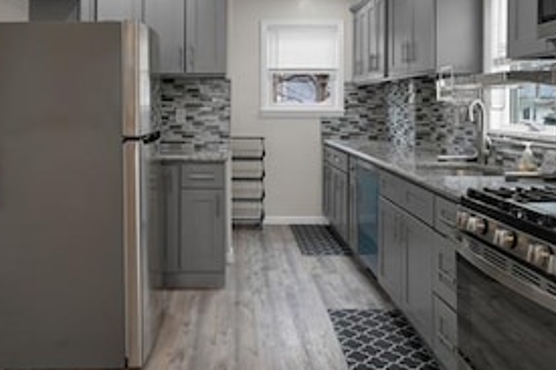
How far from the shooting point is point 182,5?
467 centimetres

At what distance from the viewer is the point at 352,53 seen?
6286 millimetres

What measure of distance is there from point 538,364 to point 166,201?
285 centimetres

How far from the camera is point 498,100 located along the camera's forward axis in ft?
13.8

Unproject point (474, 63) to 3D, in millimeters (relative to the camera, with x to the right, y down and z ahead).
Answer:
(1373, -875, 4155)

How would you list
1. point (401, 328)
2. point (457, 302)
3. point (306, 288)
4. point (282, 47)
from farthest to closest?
1. point (282, 47)
2. point (306, 288)
3. point (401, 328)
4. point (457, 302)

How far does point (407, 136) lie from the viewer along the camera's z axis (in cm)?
552

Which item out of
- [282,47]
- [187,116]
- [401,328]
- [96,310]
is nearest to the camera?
[96,310]

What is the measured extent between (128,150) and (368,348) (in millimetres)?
1704

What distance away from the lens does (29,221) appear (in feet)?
9.68

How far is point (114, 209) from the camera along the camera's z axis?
2989mm

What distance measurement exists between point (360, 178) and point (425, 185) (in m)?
1.69

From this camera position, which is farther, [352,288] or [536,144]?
[352,288]

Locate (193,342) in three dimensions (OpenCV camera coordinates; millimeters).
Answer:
(-494, 869, 3425)

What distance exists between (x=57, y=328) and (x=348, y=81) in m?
4.25

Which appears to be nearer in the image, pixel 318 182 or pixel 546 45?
pixel 546 45

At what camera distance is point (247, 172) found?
6.35 m

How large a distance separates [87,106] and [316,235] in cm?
356

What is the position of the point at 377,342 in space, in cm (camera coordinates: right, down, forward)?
(54, 86, 349)

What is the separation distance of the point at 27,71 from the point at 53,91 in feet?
0.56

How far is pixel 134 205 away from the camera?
118 inches

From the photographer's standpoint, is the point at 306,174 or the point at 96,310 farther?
the point at 306,174

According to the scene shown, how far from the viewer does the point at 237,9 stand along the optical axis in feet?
20.5
